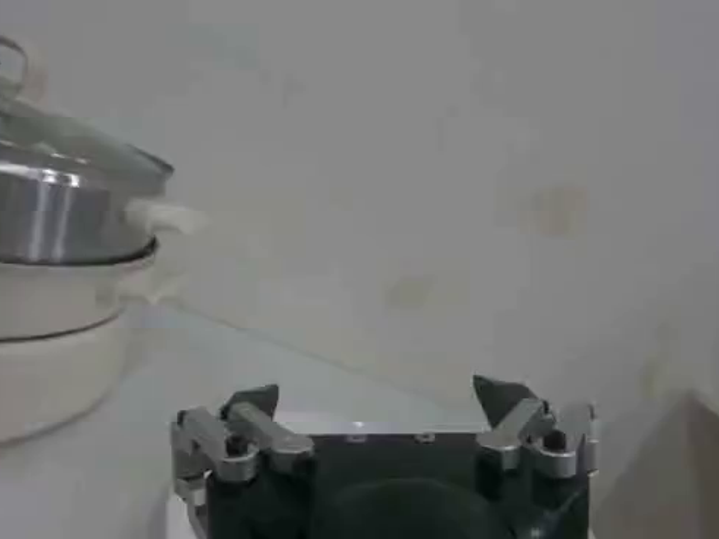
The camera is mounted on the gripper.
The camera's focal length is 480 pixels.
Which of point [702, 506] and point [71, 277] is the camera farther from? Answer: point [702, 506]
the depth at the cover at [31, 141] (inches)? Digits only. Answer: 12.2
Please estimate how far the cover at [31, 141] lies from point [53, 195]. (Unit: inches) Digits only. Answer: 1.6
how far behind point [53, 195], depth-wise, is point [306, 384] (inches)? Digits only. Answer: 12.1
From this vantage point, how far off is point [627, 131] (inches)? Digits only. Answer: 24.3
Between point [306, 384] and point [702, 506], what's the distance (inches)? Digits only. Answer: 23.9
